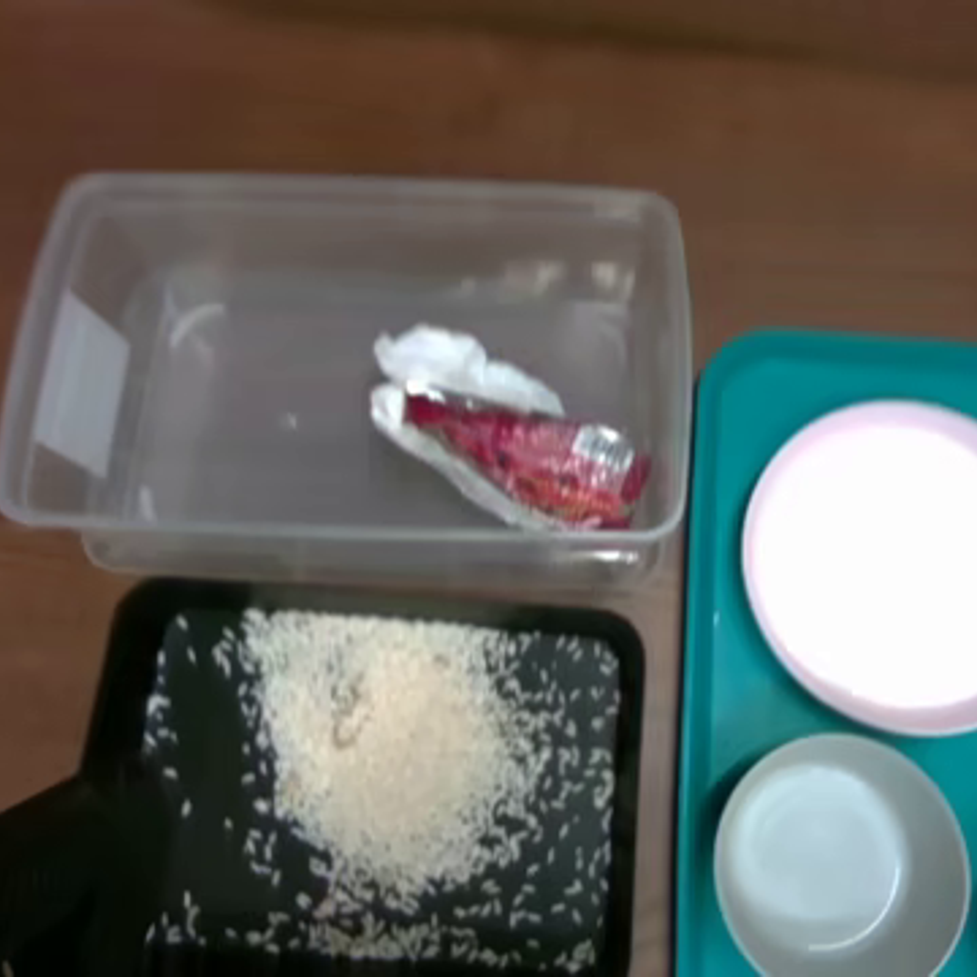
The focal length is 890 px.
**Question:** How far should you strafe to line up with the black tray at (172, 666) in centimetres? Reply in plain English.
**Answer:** The left/right displacement of the black tray at (172, 666) relative to the tool tip is 22.7 centimetres to the left.

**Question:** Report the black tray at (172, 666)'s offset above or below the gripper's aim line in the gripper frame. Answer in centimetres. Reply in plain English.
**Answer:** In the gripper frame, the vertical correction needed to align with the black tray at (172, 666) is 21.9 centimetres down.

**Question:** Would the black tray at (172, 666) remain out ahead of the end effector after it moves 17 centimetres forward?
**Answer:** Yes.

